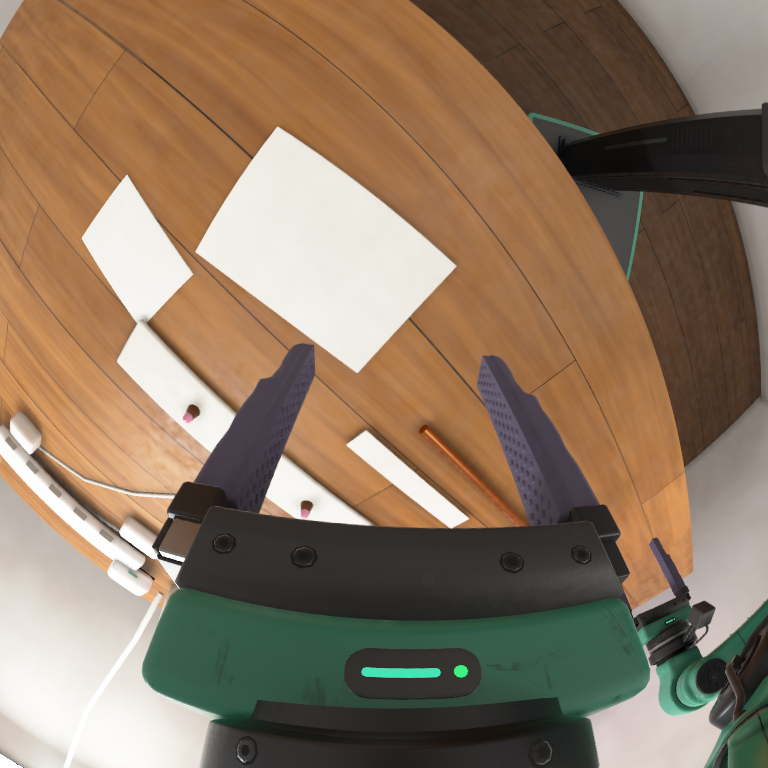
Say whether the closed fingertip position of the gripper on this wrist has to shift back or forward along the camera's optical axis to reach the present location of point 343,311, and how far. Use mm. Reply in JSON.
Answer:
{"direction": "forward", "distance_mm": 231}

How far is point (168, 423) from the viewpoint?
1.613 ft

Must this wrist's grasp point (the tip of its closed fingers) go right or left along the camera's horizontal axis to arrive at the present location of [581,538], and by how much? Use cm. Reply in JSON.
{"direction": "right", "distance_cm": 3.3}

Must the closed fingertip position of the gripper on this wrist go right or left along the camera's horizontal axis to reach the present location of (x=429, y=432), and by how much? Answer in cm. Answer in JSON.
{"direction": "right", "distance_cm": 5.5}

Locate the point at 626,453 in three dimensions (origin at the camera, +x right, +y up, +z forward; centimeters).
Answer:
(43.1, -12.3, 50.4)

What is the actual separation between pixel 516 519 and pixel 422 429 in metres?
0.27

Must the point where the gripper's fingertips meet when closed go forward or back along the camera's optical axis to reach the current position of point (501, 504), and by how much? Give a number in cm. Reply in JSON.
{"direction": "forward", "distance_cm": 36.7}

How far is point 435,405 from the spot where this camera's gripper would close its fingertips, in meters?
0.30

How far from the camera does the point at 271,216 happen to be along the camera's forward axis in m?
0.34

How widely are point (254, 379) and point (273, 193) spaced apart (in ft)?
0.79

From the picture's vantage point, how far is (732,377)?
4.026ft

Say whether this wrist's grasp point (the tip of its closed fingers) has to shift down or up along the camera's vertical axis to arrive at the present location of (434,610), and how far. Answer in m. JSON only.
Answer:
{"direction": "down", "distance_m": 0.045}

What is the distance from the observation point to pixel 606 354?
0.42m

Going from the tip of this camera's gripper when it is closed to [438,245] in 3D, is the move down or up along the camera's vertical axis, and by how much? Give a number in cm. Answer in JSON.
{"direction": "up", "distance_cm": 14.5}

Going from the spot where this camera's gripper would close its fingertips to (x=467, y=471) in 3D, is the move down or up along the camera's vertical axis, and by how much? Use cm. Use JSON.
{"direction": "down", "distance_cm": 14.1}

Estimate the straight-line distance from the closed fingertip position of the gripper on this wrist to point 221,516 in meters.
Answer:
0.12

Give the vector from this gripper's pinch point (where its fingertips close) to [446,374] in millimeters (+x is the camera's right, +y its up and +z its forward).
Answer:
(73, 3, 271)

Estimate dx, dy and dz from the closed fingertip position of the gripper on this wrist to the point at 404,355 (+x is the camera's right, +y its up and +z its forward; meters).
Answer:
(0.019, 0.026, 0.259)

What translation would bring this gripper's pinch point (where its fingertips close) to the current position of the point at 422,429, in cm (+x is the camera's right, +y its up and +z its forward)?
(4.6, -7.2, 30.3)
